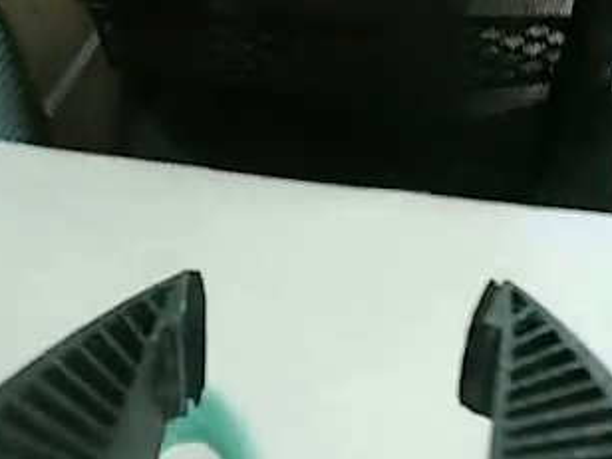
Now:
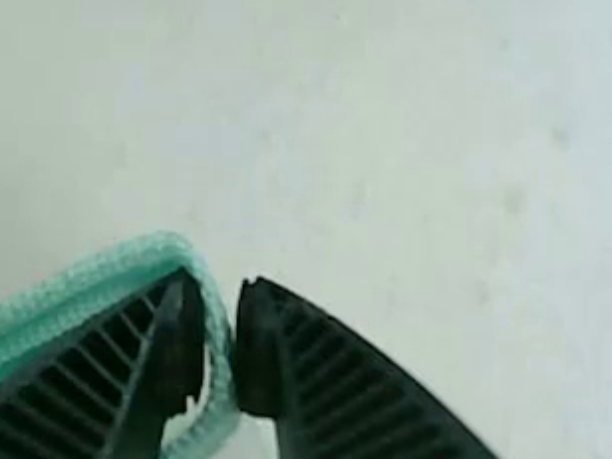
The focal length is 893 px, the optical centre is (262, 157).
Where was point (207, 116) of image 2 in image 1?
[232, 386]
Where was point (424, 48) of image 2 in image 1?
[432, 332]
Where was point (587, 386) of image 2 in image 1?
out of view
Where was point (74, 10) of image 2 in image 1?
[118, 290]
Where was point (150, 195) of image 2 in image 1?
out of view
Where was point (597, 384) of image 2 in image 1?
out of view
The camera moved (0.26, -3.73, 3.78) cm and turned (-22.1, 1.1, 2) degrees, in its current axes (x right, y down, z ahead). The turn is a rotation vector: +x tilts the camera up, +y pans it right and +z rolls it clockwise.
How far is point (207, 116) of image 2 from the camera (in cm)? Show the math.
Match in image 1: (232, 386)
Lens distortion: small
With the camera's turn undone = (232, 386) rotated by (22.1, -1.1, -2) degrees = (217, 37)
Parallax in y = 37 - 116 = -79 px
Pixels from centre = 37 - 157 = -120 px
Depth = (focal length × move down - pixels from centre × move ahead) / parallax = (893 × (-3.73) - (-120) × 3.78) / (-79) = (-3330.89 - (-453.6)) / (-79) = -2877.29 / (-79) = 36.4 cm
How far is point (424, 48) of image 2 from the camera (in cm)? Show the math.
Match in image 1: (432, 332)
Lens distortion: small
With the camera's turn undone = (432, 332) rotated by (22.1, -1.1, -2) degrees = (414, -23)
Parallax in y = -23 - 48 = -71 px
Pixels from centre = -23 - 157 = -180 px
Depth = (focal length × move down - pixels from centre × move ahead) / parallax = (893 × (-3.73) - (-180) × 3.78) / (-71) = (-3330.89 - (-680.4)) / (-71) = -2650.49 / (-71) = 37.3 cm
